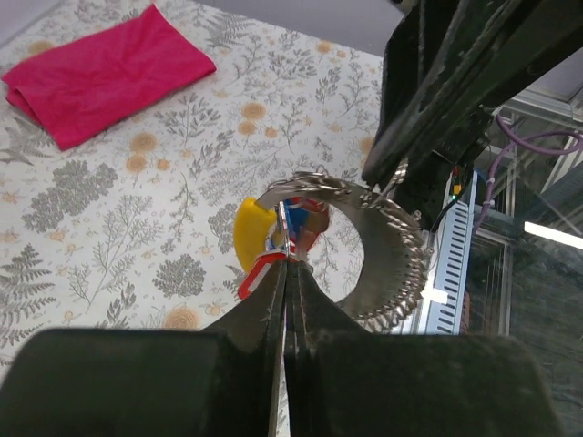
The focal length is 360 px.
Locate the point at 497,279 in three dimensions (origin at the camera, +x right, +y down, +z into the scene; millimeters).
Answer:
(276, 77, 475)

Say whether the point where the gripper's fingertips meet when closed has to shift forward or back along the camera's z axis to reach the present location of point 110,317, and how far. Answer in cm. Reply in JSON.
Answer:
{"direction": "forward", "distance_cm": 25.6}

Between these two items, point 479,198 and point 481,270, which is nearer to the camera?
point 481,270

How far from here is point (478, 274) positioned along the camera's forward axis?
0.476 m

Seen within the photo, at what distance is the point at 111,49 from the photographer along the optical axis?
0.607m

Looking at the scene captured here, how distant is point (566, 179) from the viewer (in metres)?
0.579

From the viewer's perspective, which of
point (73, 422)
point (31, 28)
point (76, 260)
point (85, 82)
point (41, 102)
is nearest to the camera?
point (73, 422)

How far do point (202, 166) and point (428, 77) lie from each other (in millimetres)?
448

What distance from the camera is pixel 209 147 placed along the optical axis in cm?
54.3

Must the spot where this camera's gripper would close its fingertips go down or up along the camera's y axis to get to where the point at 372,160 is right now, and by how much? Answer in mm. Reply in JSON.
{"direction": "up", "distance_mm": 41}

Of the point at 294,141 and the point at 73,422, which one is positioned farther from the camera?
the point at 294,141

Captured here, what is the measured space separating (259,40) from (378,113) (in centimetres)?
28.1

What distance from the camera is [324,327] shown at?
0.257 ft

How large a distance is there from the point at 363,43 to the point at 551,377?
654 millimetres

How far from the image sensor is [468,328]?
436 mm

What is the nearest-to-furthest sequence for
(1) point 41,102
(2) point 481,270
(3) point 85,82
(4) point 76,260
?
(4) point 76,260, (2) point 481,270, (1) point 41,102, (3) point 85,82

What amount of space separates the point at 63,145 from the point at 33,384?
58.6cm

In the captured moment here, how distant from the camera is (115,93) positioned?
0.556 meters

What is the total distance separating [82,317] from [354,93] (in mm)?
542

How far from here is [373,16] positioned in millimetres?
681

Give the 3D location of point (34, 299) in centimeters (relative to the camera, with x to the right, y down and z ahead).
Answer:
(-30.3, 8.9, 40.8)

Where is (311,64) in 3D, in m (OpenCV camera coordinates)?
(0.034, -0.299, 0.663)

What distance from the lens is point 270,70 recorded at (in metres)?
0.644

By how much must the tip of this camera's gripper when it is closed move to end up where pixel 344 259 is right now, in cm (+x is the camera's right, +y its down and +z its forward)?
(7.1, 3.0, 31.9)

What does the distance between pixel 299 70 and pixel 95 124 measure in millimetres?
358

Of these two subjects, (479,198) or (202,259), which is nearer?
(202,259)

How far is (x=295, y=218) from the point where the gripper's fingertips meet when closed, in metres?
0.023
